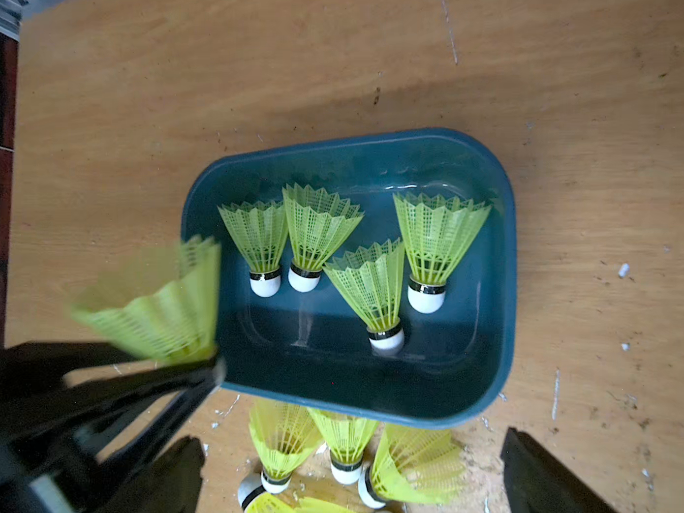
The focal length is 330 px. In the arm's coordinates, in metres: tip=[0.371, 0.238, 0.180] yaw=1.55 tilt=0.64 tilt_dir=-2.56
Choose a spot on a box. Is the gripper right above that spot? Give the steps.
Box: at (309, 336)
Spot straight below the gripper: (428, 350)
Gap right in the picture ≈ -0.101 m
Gap up in the picture ≈ 0.004 m
Picture right, in the arm's axes = (cos(yaw), sin(yaw)) = (cos(1.55), sin(1.55)) = (0.021, 1.000)
Picture up, in the arm's axes = (-sin(yaw), cos(yaw)) = (-1.000, 0.021)
Move = gap right × picture right + gap up × picture up = -0.101 × (0.021, 1.000) + 0.004 × (-1.000, 0.021) = (-0.006, -0.101) m
Goal = tip + move = (0.371, 0.238) + (-0.006, -0.101) = (0.365, 0.137) m
Length of the move = √((-0.006)² + (-0.101)²) = 0.101 m
Lined up (within 0.02 m)? 0.101 ≥ 0.02, so no
